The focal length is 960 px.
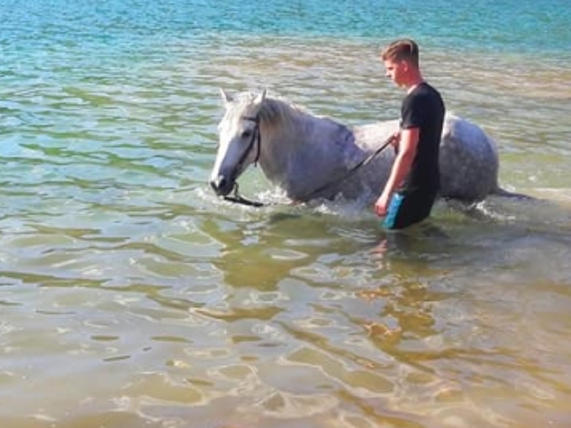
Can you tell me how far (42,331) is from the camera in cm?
862

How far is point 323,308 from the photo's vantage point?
9303 millimetres

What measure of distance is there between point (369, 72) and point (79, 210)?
1520 centimetres

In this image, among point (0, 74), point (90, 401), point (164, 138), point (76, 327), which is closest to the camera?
point (90, 401)

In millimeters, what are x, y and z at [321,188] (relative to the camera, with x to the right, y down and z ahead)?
(458, -325, 12081)

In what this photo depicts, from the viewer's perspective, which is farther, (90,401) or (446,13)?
(446,13)

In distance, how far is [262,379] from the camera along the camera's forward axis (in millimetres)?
7778

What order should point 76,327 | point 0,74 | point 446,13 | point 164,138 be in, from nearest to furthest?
1. point 76,327
2. point 164,138
3. point 0,74
4. point 446,13

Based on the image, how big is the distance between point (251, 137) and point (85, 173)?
3.99 m

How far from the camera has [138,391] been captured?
7531 mm

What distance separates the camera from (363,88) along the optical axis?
23368 mm

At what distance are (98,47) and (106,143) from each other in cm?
1309

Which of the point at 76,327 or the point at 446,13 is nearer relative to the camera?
the point at 76,327

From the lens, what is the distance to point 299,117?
38.9ft

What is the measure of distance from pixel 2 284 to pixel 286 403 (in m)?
3.72

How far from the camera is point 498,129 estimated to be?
1928 centimetres

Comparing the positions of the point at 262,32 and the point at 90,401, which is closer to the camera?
the point at 90,401

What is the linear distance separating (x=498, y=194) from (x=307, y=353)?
565 centimetres

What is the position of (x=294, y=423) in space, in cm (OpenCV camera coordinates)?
(7, 153, 708)

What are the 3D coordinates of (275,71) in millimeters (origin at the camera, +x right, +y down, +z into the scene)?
(-275, -3832, 25648)

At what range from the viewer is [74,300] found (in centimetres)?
937

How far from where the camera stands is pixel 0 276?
9920mm

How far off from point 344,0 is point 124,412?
47.4 meters
